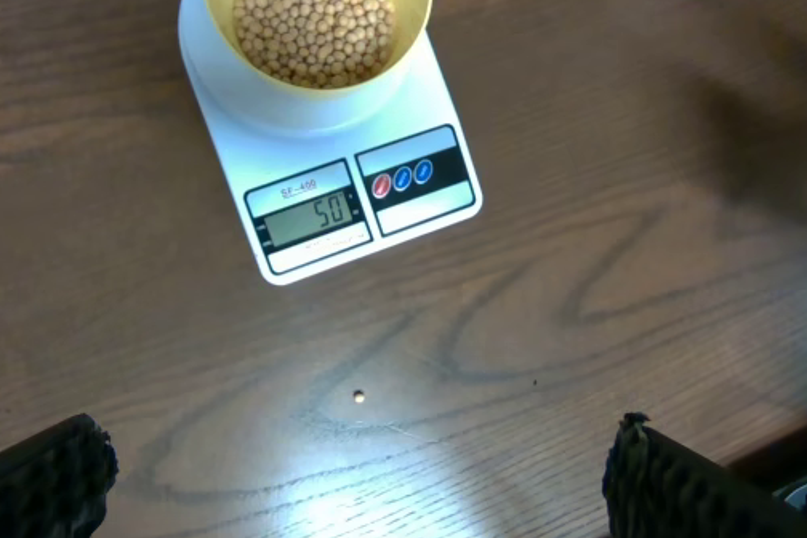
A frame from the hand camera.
Query: what depth is the scale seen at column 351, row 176 at
Give it in centimeters.
Result: 33.0cm
Query: Side offset from my fingertips to the scale, in centimeters?
Result: left by 0.8cm
